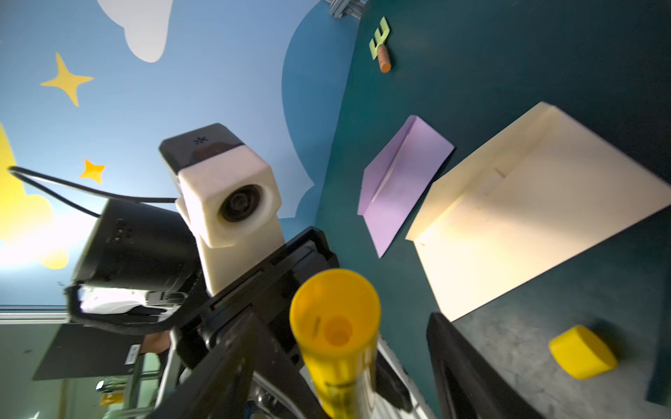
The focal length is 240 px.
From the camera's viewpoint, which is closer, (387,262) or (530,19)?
(530,19)

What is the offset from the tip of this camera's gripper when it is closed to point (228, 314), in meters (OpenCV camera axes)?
(-0.062, 0.007, 0.029)

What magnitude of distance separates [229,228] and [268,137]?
0.658 meters

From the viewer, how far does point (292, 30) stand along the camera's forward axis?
2.257ft

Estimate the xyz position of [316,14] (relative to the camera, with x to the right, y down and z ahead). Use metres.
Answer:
(-0.059, -0.505, 0.702)

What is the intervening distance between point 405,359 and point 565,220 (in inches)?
10.23

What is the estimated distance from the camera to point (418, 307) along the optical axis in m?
0.331

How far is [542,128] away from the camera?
230 mm

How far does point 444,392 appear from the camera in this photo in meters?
0.081

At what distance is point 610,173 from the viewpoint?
0.183 metres

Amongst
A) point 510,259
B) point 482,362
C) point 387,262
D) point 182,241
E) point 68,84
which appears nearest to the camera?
point 482,362

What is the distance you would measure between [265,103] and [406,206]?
52.4 centimetres

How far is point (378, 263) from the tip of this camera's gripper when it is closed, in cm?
35.2

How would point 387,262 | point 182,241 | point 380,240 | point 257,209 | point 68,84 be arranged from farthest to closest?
point 68,84
point 380,240
point 387,262
point 182,241
point 257,209

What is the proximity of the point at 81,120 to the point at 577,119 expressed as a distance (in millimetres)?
913

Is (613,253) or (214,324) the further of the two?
(613,253)

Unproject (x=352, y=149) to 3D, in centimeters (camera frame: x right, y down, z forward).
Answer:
(4.5, -11.5, 62.6)

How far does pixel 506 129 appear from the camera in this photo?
9.36 inches

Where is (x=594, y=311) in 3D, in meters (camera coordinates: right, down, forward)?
(0.198, 0.083, 0.179)

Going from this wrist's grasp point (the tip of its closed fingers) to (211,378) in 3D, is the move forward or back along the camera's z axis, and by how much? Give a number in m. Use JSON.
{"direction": "back", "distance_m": 0.022}

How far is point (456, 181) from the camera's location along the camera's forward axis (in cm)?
27.1

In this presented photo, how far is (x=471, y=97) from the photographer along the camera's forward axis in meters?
0.313

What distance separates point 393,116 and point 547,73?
26.0 centimetres

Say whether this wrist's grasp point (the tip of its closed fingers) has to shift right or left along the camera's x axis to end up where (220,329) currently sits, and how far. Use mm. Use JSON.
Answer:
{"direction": "left", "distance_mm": 64}

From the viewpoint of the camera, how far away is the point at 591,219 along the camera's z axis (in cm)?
18.8

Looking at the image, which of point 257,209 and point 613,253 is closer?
point 257,209

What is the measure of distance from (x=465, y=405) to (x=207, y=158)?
0.417 ft
